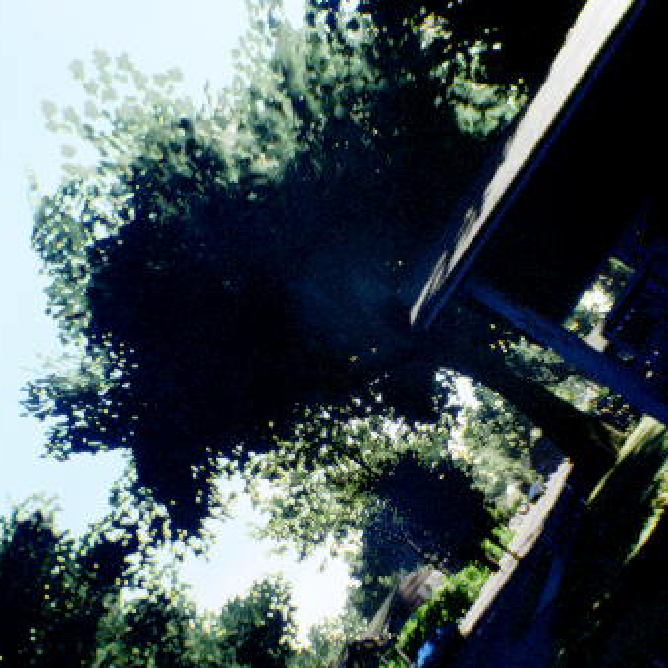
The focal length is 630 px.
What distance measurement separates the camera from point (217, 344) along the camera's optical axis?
26.0 meters

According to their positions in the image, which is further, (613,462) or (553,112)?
(613,462)

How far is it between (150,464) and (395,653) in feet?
112

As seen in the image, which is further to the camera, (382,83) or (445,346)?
(445,346)

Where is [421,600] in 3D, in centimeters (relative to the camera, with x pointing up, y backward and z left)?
(-2827, -6405, -930)

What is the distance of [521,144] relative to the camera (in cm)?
740

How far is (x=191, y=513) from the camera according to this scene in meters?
32.0

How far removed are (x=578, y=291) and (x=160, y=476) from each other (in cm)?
2354

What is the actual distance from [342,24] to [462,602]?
43090 millimetres

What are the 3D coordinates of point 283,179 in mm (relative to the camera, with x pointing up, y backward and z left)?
(6089, -25988, 1931)

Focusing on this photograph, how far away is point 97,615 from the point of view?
109 ft

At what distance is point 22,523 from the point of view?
32.4 m

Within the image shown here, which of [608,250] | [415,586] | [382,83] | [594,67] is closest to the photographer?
[594,67]

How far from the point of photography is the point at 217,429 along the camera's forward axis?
29337 millimetres

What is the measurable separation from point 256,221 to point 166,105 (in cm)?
708

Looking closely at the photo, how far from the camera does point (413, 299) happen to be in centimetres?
869

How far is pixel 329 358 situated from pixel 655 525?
1367 cm

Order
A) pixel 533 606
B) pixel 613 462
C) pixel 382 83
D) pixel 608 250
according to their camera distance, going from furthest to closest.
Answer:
pixel 613 462 → pixel 382 83 → pixel 533 606 → pixel 608 250

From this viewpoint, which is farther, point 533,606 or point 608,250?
point 533,606

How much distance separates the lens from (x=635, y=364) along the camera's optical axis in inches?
2205

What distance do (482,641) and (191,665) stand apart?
3136 centimetres

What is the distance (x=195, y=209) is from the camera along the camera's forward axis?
25.9 meters

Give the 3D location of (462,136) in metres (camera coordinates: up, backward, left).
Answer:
(6.91, -22.61, -4.60)
